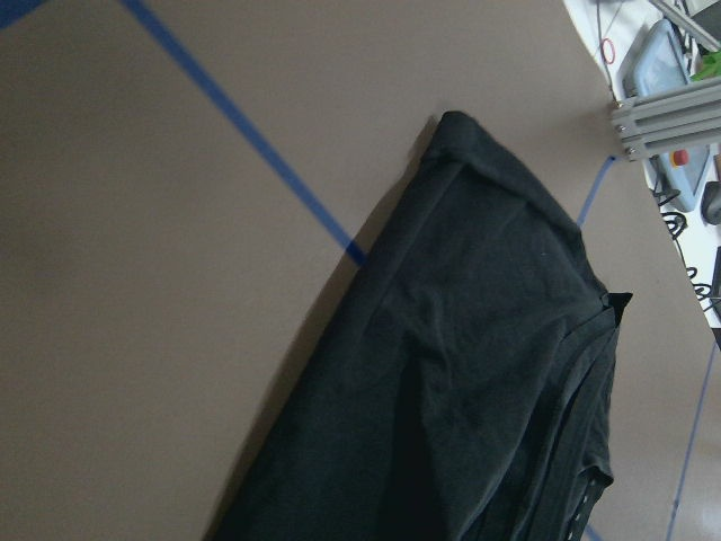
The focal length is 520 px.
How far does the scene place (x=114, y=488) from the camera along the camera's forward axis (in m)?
0.240

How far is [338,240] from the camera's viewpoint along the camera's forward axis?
0.331 m

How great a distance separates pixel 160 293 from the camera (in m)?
0.259

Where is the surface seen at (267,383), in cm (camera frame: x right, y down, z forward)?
(-5.3, 6.2, 29.5)

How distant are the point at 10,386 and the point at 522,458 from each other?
0.372 m

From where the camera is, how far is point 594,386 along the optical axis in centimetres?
52.7

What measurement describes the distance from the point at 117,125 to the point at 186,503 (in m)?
0.188

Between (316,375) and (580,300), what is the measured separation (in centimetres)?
32.3

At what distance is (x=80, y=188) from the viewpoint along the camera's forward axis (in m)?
0.239

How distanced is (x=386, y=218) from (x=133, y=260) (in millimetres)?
170

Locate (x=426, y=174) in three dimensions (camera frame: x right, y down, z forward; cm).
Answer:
(4.8, -7.3, 38.7)

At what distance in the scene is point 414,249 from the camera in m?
0.374

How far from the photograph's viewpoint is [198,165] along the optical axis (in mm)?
276

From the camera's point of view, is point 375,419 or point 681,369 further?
point 681,369

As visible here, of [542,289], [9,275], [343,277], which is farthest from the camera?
[542,289]

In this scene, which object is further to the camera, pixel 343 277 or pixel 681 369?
pixel 681 369

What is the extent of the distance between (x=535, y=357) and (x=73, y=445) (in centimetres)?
36.4

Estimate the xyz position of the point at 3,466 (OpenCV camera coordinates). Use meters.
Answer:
(-0.147, 0.079, 0.214)

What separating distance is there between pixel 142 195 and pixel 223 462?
14.3cm

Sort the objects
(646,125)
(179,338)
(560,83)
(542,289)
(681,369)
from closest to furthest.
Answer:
1. (179,338)
2. (542,289)
3. (560,83)
4. (646,125)
5. (681,369)

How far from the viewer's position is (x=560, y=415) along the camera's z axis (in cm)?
48.0

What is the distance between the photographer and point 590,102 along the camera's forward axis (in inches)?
22.15

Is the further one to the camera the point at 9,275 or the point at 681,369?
the point at 681,369
